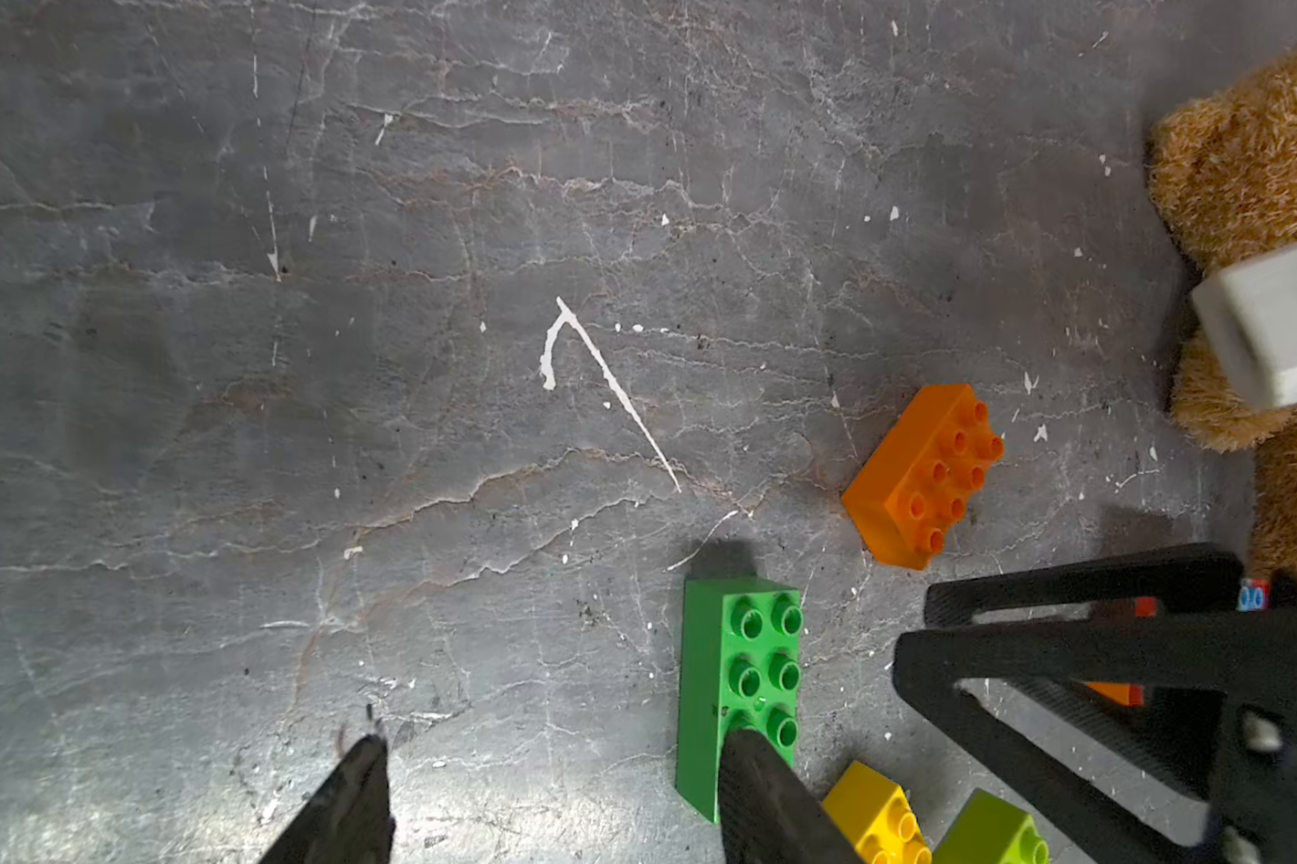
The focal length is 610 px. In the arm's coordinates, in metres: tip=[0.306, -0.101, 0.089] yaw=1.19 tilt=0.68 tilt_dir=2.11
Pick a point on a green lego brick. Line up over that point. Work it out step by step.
Green lego brick: pixel (741, 613)
Where the gripper would land: (434, 648)
Error right in the picture ≈ 0.085 m
Error up in the picture ≈ 0.005 m
Picture right, in the arm's axes = (cos(yaw), sin(yaw)) = (cos(1.19), sin(1.19)) = (0.372, 0.928)
Picture up, in the arm's axes = (-sin(yaw), cos(yaw)) = (-0.928, 0.372)
Move = error right × picture right + error up × picture up = 0.085 × (0.372, 0.928) + 0.005 × (-0.928, 0.372) = (0.027, 0.081) m
New position = tip + move = (0.306, -0.101) + (0.027, 0.081) = (0.333, -0.020) m
Length of the move = √(0.027² + 0.081²) = 0.085 m
Lined up already (within 0.02 m)? 0.085 ≥ 0.02, so no
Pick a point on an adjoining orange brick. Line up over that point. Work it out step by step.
Adjoining orange brick: pixel (912, 491)
Where the gripper would land: (434, 648)
Error right in the picture ≈ 0.163 m
Error up in the picture ≈ 0.037 m
Picture right, in the arm's axes = (cos(yaw), sin(yaw)) = (cos(1.19), sin(1.19)) = (0.372, 0.928)
Picture up, in the arm's axes = (-sin(yaw), cos(yaw)) = (-0.928, 0.372)
Move = error right × picture right + error up × picture up = 0.163 × (0.372, 0.928) + 0.037 × (-0.928, 0.372) = (0.026, 0.165) m
New position = tip + move = (0.306, -0.101) + (0.026, 0.165) = (0.332, 0.064) m
Length of the move = √(0.026² + 0.165²) = 0.167 m
Lined up already (within 0.02 m)? 0.167 ≥ 0.02, so no
